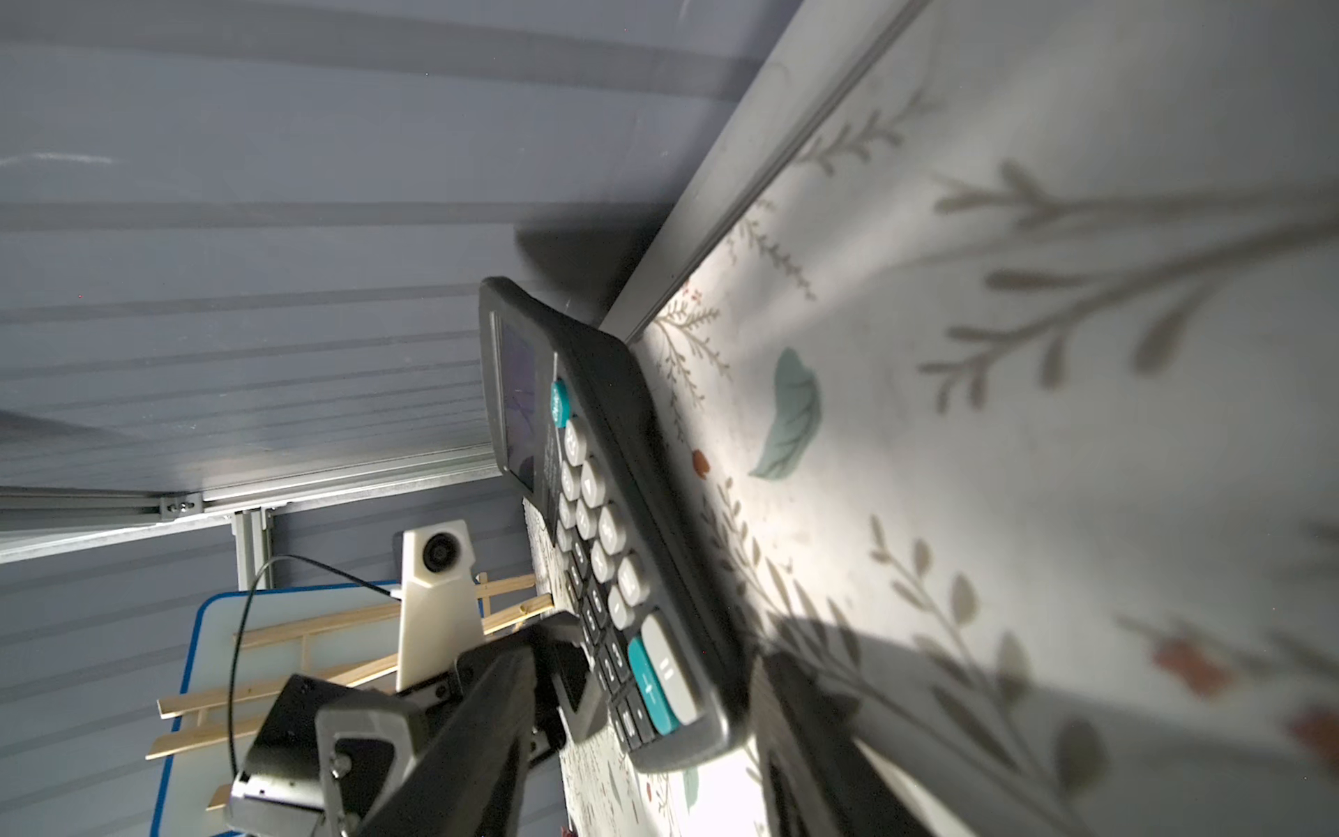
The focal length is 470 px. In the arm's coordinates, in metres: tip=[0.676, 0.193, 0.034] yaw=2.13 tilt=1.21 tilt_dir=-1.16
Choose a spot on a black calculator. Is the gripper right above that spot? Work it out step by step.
Black calculator: pixel (630, 579)
Going straight down, the gripper lands at: (690, 666)
Gap right in the image ≈ -0.018 m
Gap up in the image ≈ 0.009 m
Image right, in the arm's axes = (cos(yaw), sin(yaw)) = (cos(2.13), sin(2.13)) = (-0.531, 0.848)
Image up, in the arm's axes = (-sin(yaw), cos(yaw)) = (-0.848, -0.531)
Move = gap right × image right + gap up × image up = -0.018 × (-0.531, 0.848) + 0.009 × (-0.848, -0.531) = (0.002, -0.020) m
Goal = tip + move = (0.676, 0.193) + (0.002, -0.020) = (0.678, 0.173) m
Distance to move = √(0.002² + (-0.020)²) = 0.02010 m
Lined up (within 0.02 m)? 0.02010 ≥ 0.02, so no
